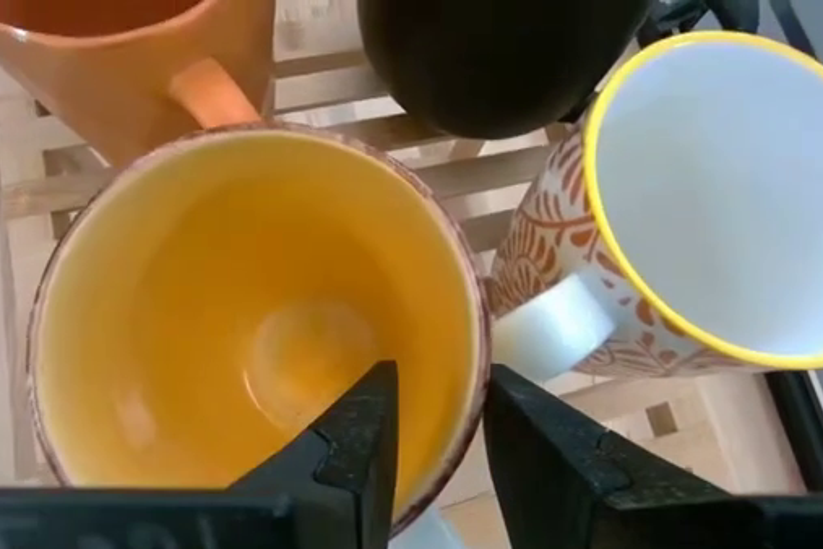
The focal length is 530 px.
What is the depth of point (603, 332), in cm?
11.7
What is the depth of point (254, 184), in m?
0.118
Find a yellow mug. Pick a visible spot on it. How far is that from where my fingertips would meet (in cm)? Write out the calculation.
Where the fingertips would meet: at (444, 384), depth ~ 10.9 cm
Yellow mug: at (241, 325), depth ~ 14.9 cm
Ahead = object depth - fingertip depth = 14.9 - 10.9 = 4.0 cm
Right of the fingertips ~ -5.4 cm
Down from the fingertips ~ -1.0 cm
Distance = sqrt(ahead**2 + right**2 + down**2) = sqrt(4.0**2 + (-5.4)**2 + (-1.0)**2) = 6.8 cm
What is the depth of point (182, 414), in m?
0.129
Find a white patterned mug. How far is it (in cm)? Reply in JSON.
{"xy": [745, 194], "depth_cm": 14.8}
